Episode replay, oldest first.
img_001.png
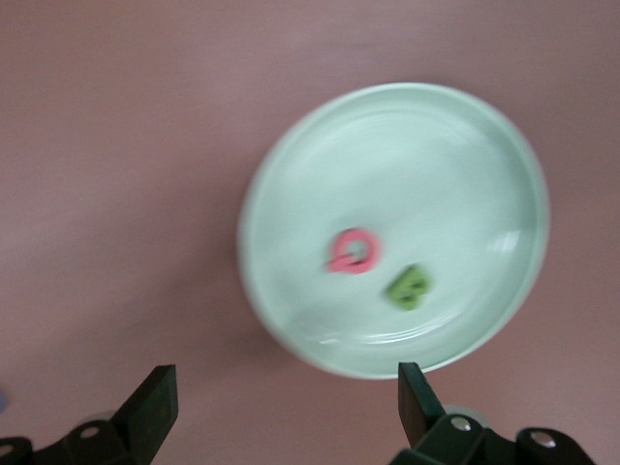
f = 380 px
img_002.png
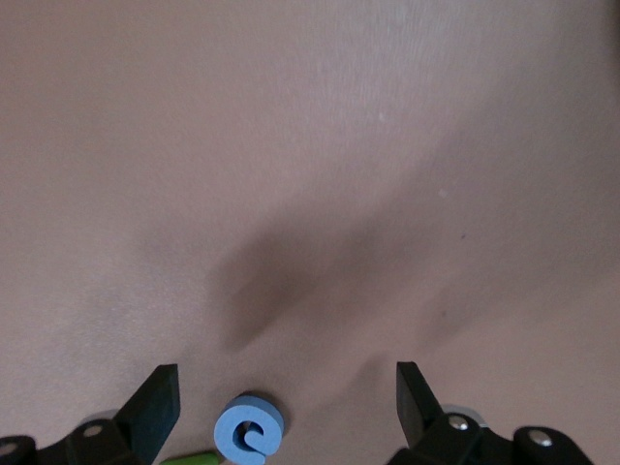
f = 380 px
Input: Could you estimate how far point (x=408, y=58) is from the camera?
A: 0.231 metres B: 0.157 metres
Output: B
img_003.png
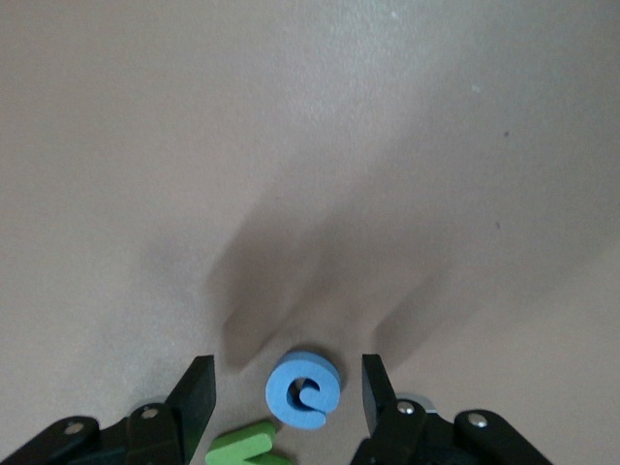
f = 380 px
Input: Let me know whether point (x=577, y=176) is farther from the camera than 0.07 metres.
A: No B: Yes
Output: B
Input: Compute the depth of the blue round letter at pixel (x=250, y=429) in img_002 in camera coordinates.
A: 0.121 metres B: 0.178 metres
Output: B
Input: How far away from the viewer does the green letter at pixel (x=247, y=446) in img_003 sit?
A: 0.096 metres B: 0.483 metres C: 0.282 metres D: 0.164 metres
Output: D
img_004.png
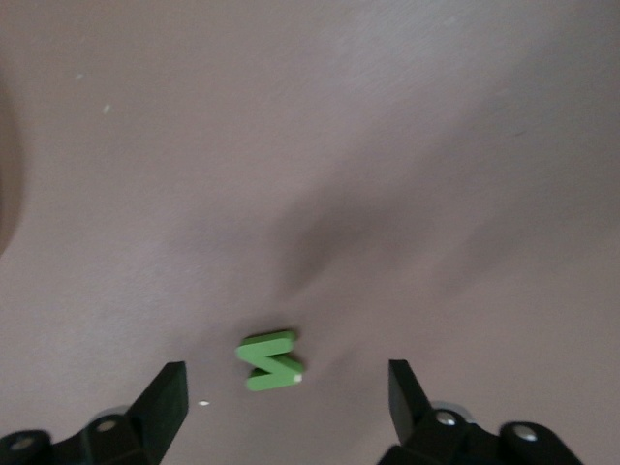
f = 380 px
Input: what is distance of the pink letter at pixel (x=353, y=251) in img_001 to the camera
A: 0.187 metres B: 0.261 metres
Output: B
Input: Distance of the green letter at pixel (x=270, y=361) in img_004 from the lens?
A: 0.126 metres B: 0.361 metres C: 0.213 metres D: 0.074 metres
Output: C
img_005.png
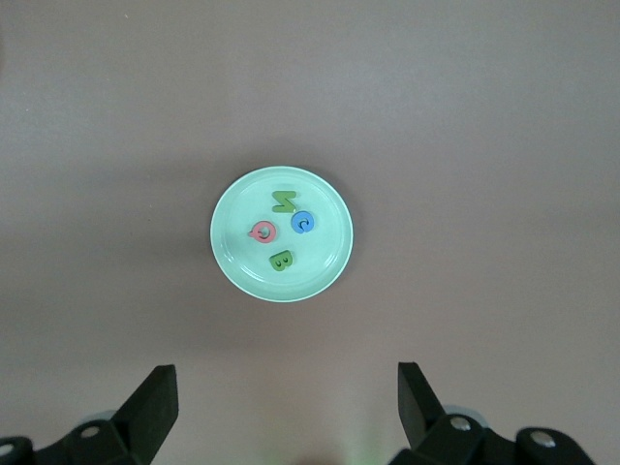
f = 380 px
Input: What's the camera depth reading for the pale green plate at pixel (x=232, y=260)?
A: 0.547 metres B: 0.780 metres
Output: A
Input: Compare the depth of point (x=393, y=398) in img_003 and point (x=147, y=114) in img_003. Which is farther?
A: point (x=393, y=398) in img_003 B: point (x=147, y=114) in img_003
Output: B
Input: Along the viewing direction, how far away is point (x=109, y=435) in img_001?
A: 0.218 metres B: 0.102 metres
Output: B
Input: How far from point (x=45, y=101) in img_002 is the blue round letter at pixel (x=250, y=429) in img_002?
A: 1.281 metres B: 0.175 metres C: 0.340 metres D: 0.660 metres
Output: B
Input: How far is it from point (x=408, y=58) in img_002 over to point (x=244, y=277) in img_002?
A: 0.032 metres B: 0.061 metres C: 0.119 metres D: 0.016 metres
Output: C
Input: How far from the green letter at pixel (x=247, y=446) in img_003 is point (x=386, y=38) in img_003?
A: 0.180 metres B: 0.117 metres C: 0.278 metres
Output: A
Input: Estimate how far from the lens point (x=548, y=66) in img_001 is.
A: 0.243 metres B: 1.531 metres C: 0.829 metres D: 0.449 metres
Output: A
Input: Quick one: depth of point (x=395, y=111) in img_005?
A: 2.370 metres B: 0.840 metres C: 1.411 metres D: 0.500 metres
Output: D
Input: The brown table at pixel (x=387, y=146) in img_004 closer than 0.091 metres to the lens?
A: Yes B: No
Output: B
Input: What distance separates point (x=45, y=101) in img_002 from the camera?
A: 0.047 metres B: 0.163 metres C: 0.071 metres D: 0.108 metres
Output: B
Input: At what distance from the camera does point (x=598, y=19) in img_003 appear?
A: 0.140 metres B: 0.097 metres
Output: A
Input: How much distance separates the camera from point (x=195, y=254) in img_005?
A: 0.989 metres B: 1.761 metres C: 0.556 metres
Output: C
